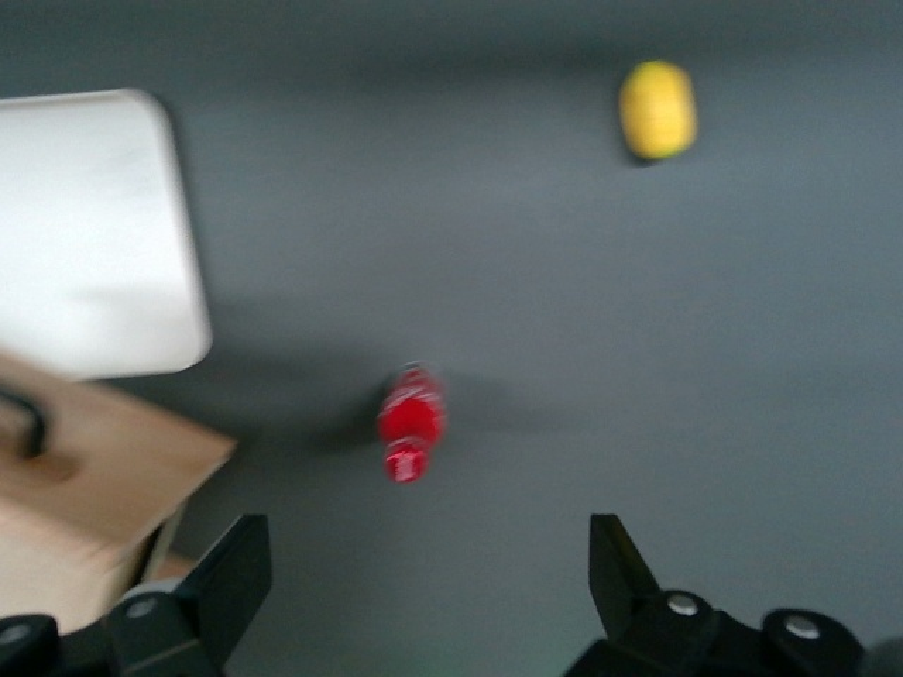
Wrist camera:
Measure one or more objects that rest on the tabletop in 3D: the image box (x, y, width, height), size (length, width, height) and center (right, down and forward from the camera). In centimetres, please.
red bottle: [378, 364, 68, 120]; [5.4, 4.2, 18.5]; [-3.5, 6.4, 48.9] cm

